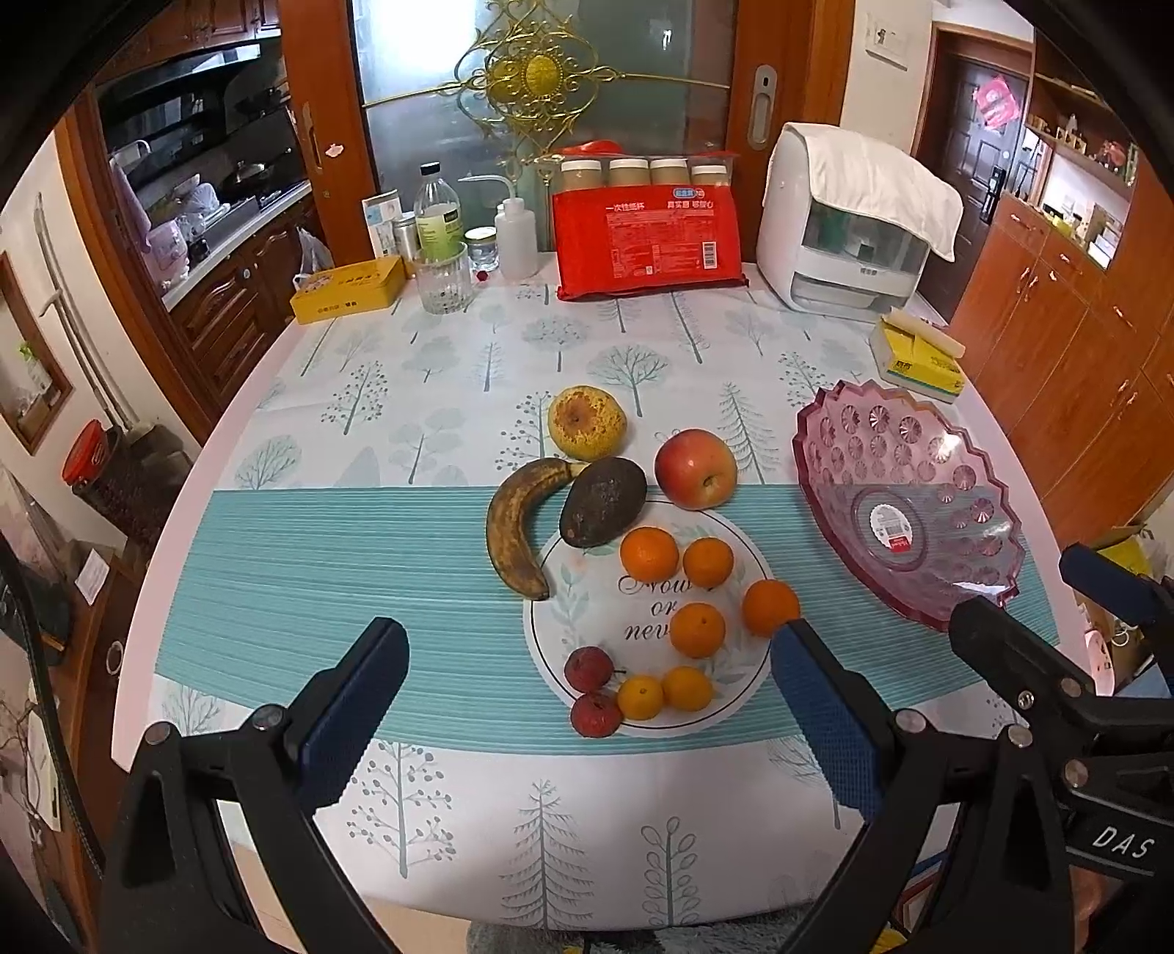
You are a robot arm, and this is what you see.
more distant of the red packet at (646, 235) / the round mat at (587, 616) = red packet
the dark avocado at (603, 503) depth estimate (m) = 0.344
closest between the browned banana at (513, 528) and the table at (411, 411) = browned banana
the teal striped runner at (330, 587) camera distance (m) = 0.345
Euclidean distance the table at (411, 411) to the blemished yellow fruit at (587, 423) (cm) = 21.3
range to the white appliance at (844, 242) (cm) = 49.2
